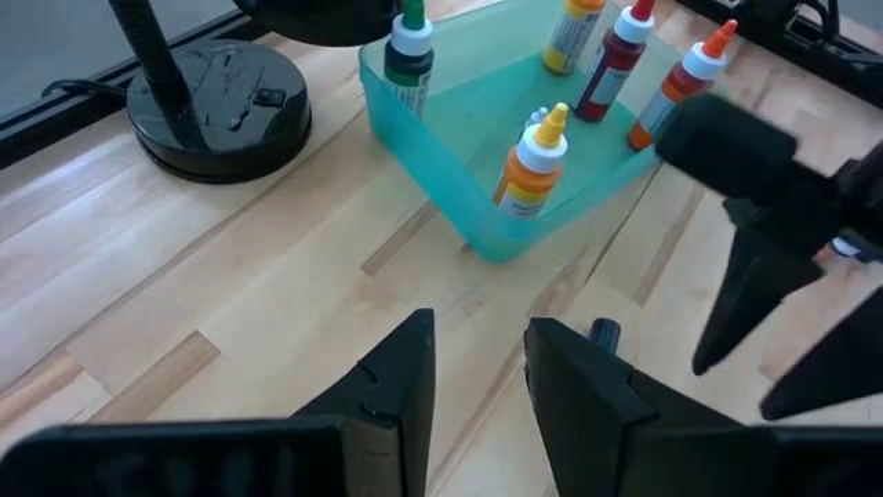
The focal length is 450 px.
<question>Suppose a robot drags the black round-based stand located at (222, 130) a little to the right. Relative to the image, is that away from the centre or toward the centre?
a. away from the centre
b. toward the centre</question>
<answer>b. toward the centre</answer>
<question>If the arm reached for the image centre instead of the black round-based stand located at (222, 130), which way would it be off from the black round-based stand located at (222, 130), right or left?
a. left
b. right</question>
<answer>b. right</answer>
